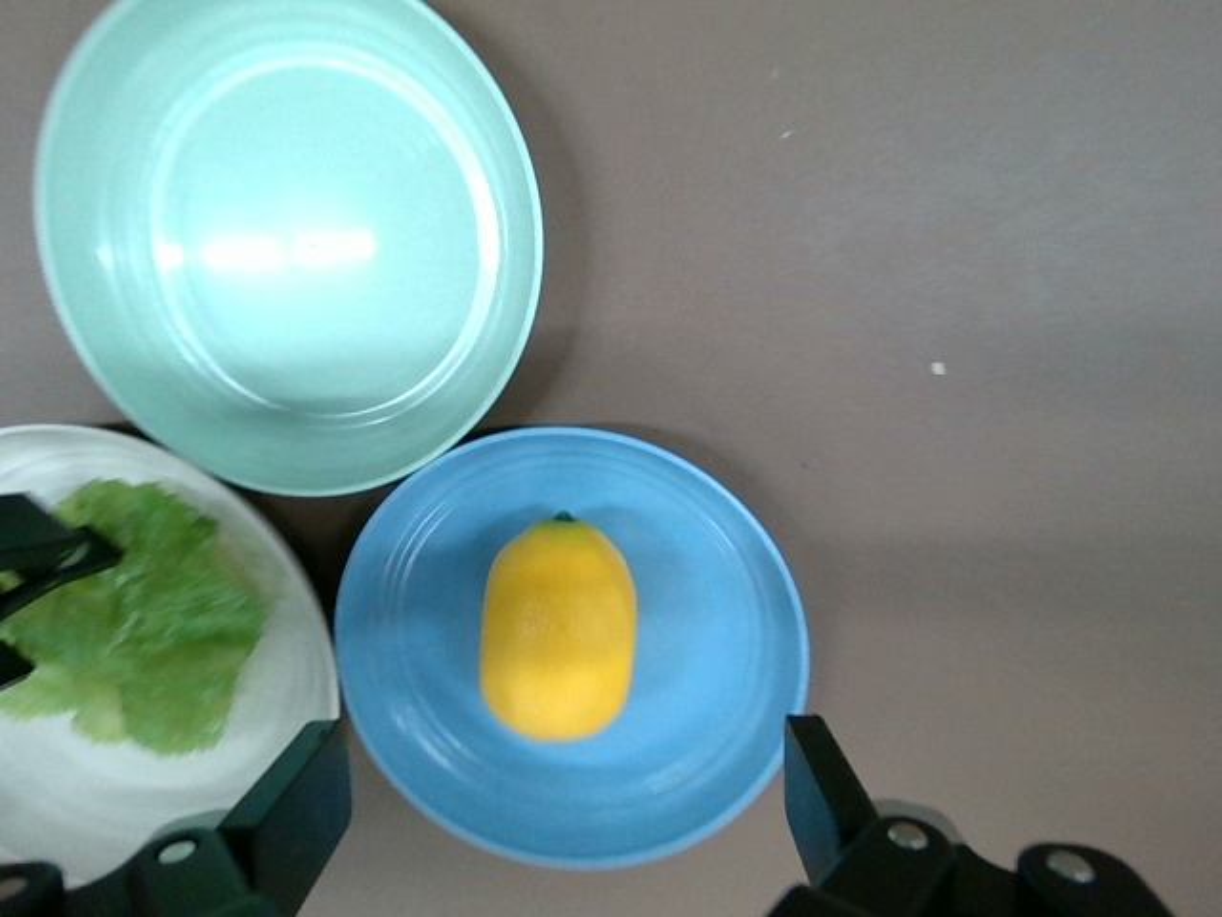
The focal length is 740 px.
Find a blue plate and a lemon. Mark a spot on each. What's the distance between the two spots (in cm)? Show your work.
Blue plate: at (621, 797), depth: about 33.5 cm
Lemon: at (558, 640), depth: about 27.1 cm
Difference in the image plane: about 9.0 cm
Depth difference = 33.5 - 27.1 = 6.4 cm
Distance = sqrt(difference in the image plane^2 + depth difference^2) = sqrt(9.0^2 + 6.4^2) = 11.0 cm
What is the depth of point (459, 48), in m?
0.252
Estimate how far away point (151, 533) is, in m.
0.305
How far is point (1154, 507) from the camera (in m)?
0.294
